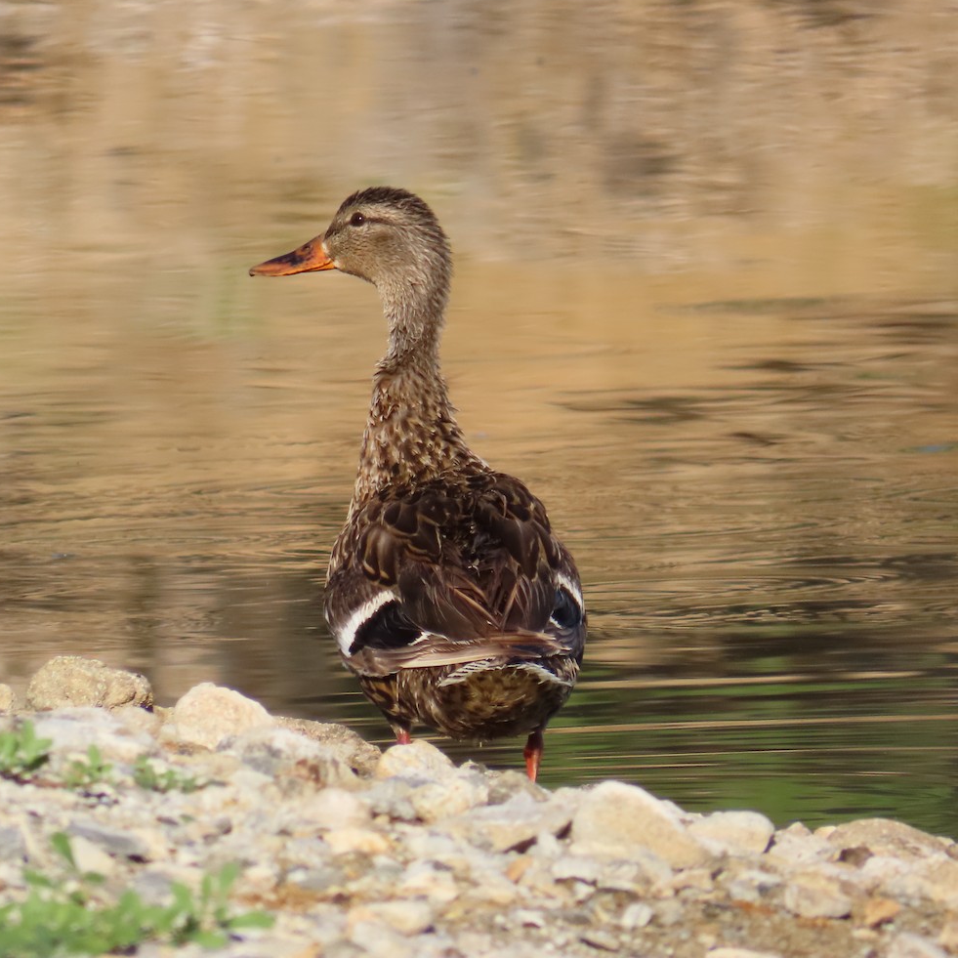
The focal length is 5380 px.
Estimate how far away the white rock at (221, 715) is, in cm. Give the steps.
Edge pixels: (171, 716), (272, 717)
Actual size: about 24.5 cm
Size in pixels = sqrt((272 - 171)^2 + (717 - 716)^2) = 101 px
Depth = focal length * actual size / size in pixels = 5380 * 24.5 / 101 = 1305.0 cm
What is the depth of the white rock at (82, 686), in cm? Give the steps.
Edge pixels: (27, 690), (152, 689)
Actual size: about 33.5 cm
Size in pixels = sqrt((152 - 27)^2 + (690 - 689)^2) = 125 px
Depth = focal length * actual size / size in pixels = 5380 * 33.5 / 125 = 1441.8 cm
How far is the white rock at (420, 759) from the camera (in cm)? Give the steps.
Edge pixels: (376, 765), (456, 768)
Actual size: about 18.6 cm
Size in pixels = sqrt((456 - 376)^2 + (768 - 765)^2) = 80 px
Depth = focal length * actual size / size in pixels = 5380 * 18.6 / 80 = 1250.9 cm
